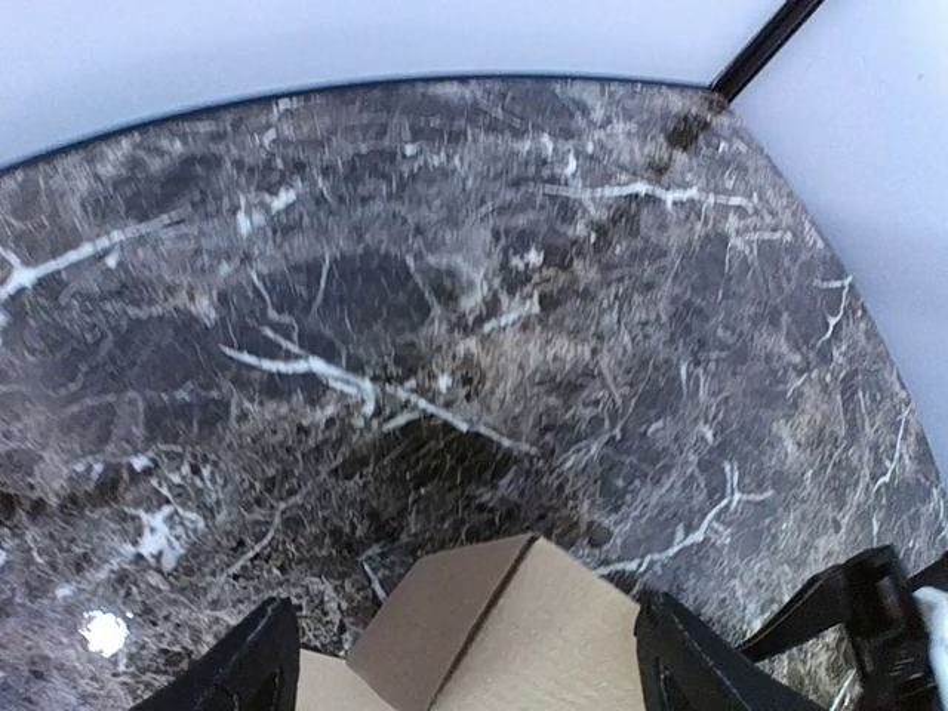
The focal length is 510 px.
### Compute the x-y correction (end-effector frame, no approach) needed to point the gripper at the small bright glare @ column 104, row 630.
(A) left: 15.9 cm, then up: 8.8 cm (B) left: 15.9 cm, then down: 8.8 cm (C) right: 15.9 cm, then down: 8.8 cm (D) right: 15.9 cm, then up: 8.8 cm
B

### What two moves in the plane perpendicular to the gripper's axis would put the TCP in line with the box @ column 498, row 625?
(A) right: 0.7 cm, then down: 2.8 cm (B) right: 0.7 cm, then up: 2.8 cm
A

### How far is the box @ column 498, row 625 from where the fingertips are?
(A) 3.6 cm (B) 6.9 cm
A

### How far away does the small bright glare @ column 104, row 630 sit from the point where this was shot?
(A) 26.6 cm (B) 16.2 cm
B

